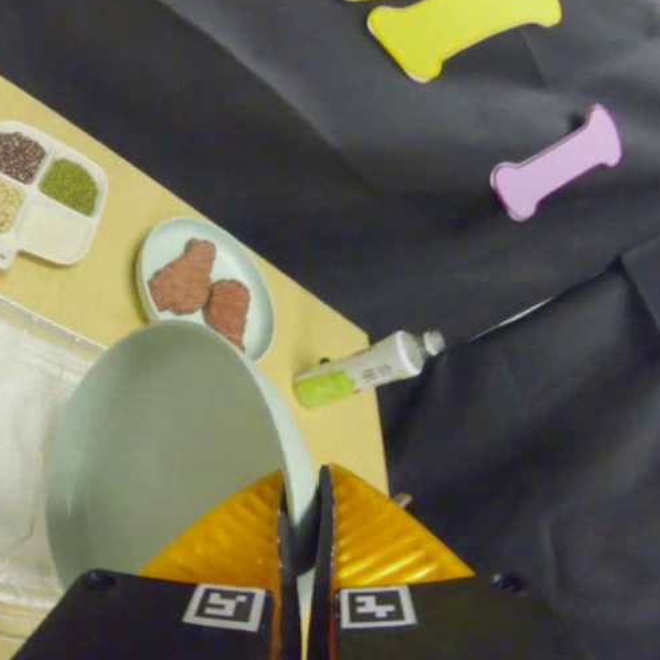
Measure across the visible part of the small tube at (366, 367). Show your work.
Actual span ≈ 20.4 cm
Edges: (295, 391), (445, 341)
Span in the image = √((445 - 295)² + (391 - 341)²) = 158 px
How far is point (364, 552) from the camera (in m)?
0.089
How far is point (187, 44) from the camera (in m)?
0.434
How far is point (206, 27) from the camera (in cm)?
41.7
